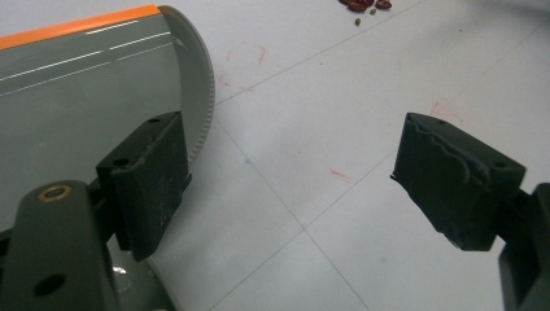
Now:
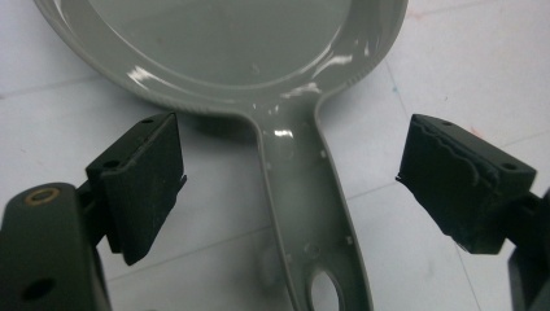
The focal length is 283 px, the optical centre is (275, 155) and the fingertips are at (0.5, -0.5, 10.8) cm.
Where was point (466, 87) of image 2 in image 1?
[313, 135]
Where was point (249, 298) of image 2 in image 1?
out of view
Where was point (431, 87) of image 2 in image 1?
[281, 146]
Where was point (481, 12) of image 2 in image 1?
[305, 68]
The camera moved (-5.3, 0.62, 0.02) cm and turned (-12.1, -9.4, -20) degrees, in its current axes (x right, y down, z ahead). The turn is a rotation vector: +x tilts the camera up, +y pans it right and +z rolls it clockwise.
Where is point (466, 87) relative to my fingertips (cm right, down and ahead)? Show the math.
Same point in image 1: (313, 135)
Lens distortion: small
Without the rotation = (313, 135) rotated by (12.1, 9.4, 20) degrees = (379, 96)
Shift in x = 379 - 466 = -87 px
Pixels from centre = 379 - 275 = 104 px
Depth = (focal length · move right - pixels from centre · move ahead) / shift = (283 · (-5.3) - 104 · 0.02) / (-87) = (-1499.9 - 2.08) / (-87) = -1501.98 / (-87) = 17.3 cm
Right of the camera ≈ 11.9 cm
Down from the camera ≈ -4.2 cm
From the fingertips = (right, down, depth) - fingertips = (11.9, -4.2, 17.3) - (0.5, -0.5, 10.8) = (11.4, -3.7, 6.5) cm
Between the fingers? no
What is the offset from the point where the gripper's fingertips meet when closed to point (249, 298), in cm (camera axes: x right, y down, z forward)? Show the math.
Same point in image 1: out of view, so can't triangulate
Depth ≈ 12.8 cm
Right of the camera = (x - centre x) · depth / focal length = (249 - 275) · 12.8 / 283 = -1.2 cm
Down from the camera = (y - centre y) · depth / focal length = (298 - 155) · 12.8 / 283 = 6.5 cm
From the fingertips = (right, down, depth) - fingertips = (-1.2, 6.5, 12.8) - (0.5, -0.5, 10.8) = (-1.7, 7.0, 2.0) cm
Between the fingers? no
